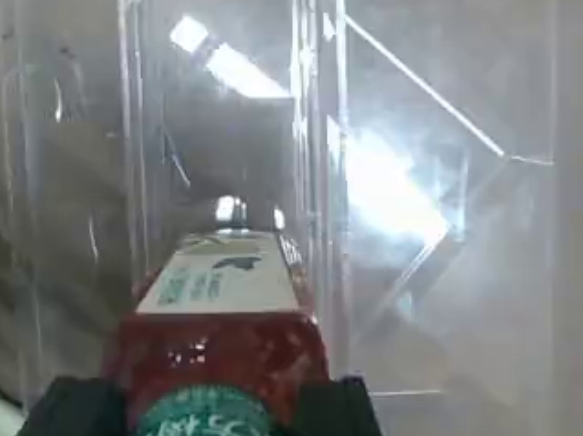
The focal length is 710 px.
1. Which lies at the greater depth: the surface at 328,420 or the surface at 300,145?
The surface at 300,145.
2. Tell me how far into the scene the surface at 551,186 sits, measured from the camera. I need it in metres.
0.385 meters.
3. How far is the surface at 300,145 to the surface at 306,145, in metres?
0.003 meters.
4. The surface at 551,186 to the surface at 424,274, how far, in metres?
0.082 meters.
